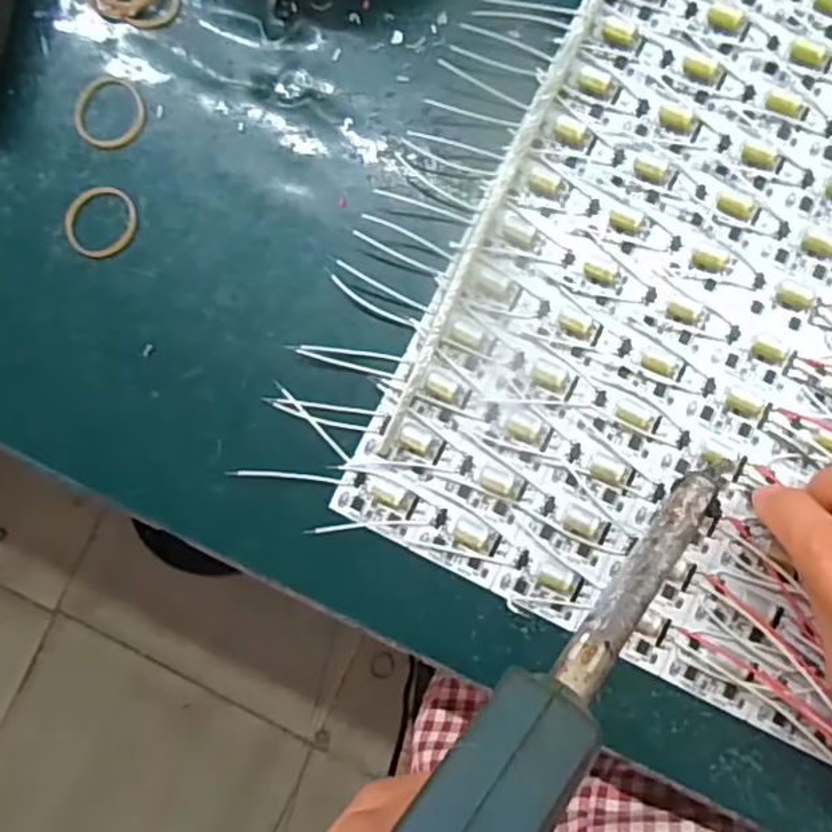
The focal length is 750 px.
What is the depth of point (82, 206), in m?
0.30
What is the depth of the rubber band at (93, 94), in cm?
31.0
